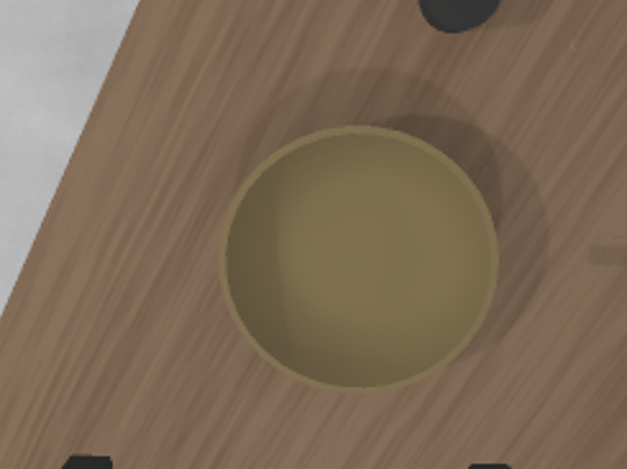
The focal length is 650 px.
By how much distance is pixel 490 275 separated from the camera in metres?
0.26

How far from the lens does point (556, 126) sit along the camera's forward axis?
0.27 m

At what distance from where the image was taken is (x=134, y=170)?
28.2 cm

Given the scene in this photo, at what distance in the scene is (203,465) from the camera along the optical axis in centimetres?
31.6

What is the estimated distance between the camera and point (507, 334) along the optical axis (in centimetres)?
28.8

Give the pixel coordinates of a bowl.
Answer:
(359, 260)

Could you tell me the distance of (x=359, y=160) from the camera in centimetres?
26.4

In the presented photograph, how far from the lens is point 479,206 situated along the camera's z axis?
0.818 ft

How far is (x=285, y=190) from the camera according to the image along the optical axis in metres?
0.27
